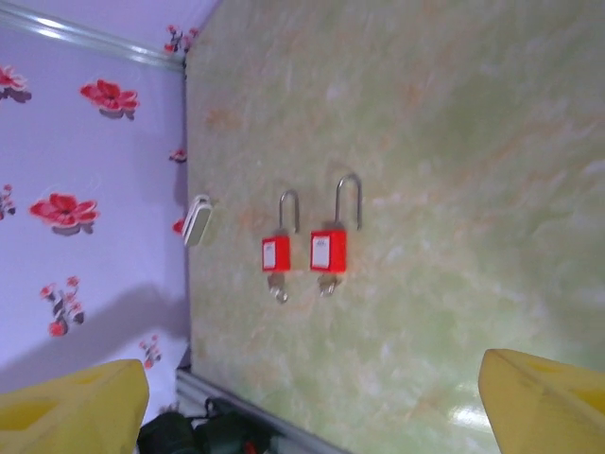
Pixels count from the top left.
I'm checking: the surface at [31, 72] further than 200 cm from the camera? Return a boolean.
false
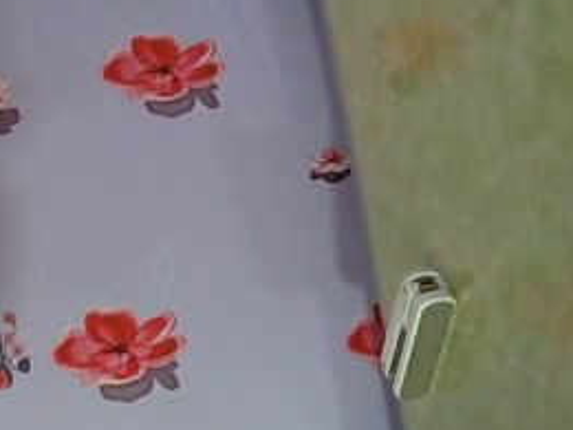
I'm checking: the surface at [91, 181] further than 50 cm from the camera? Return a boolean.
true
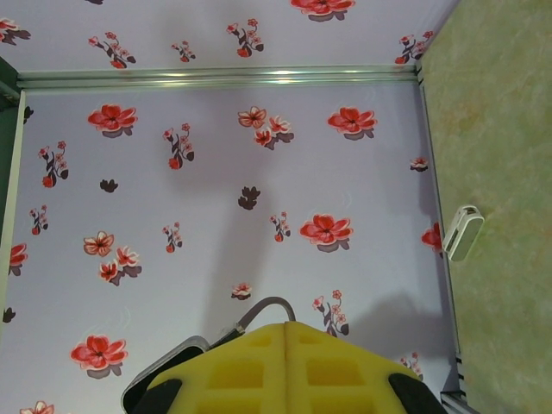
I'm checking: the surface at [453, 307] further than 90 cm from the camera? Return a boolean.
false
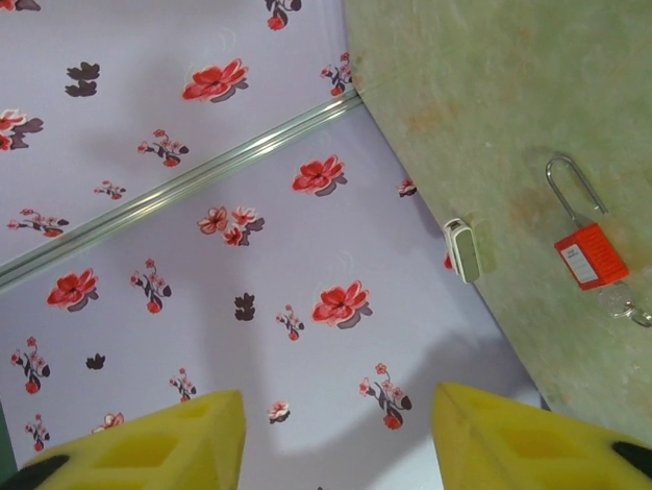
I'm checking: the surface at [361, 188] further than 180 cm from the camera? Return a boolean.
false
